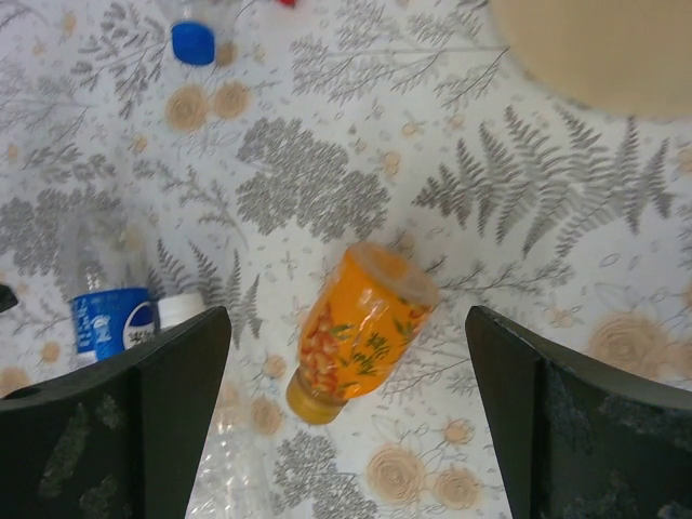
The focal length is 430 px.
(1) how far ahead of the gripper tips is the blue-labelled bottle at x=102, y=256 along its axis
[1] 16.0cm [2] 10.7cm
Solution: 1
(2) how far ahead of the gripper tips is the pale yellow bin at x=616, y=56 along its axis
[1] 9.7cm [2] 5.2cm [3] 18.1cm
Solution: 3
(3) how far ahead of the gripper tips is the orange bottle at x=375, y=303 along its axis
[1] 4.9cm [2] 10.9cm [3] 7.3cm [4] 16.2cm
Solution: 1
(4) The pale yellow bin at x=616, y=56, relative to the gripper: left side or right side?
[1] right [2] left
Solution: 1
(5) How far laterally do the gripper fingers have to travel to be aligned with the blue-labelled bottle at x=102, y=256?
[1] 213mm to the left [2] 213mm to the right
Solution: 1
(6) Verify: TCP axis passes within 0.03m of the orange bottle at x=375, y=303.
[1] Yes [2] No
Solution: 2
